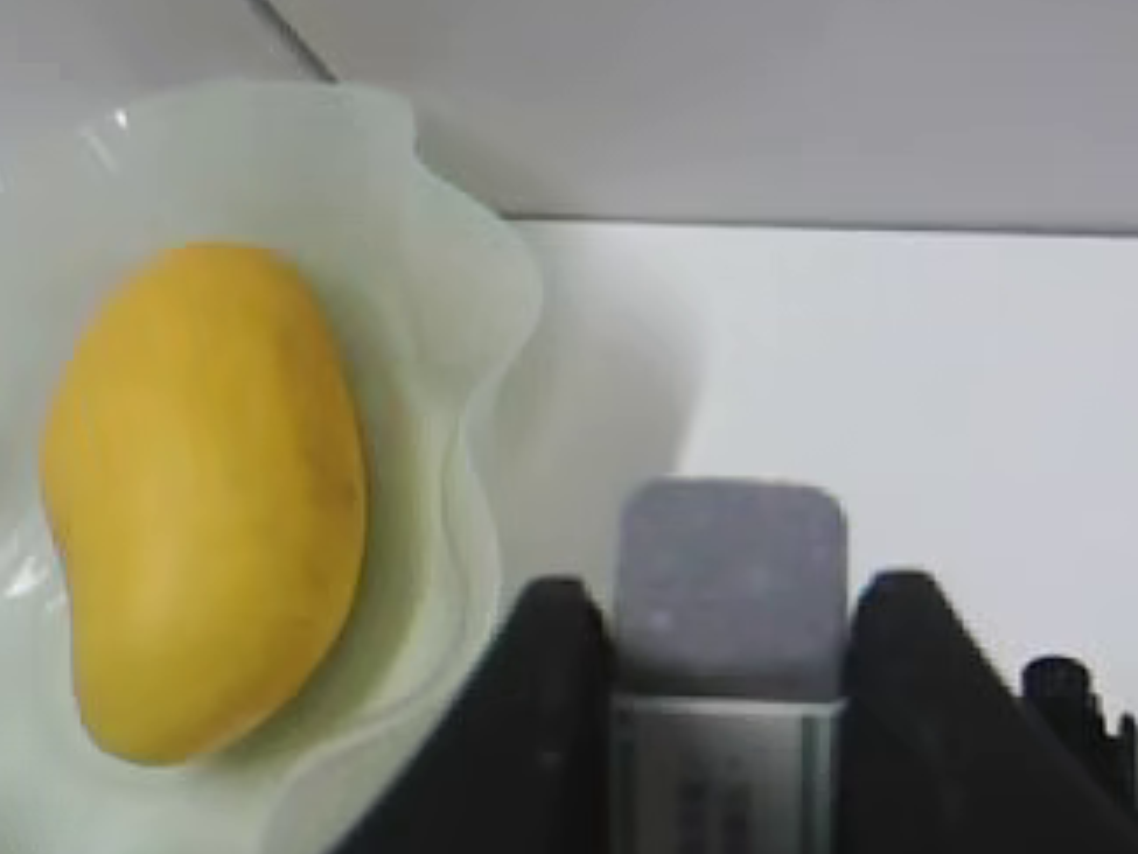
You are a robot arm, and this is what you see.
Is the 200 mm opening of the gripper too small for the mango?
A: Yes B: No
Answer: B: No
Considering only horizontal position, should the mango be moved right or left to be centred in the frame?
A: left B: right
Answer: B: right
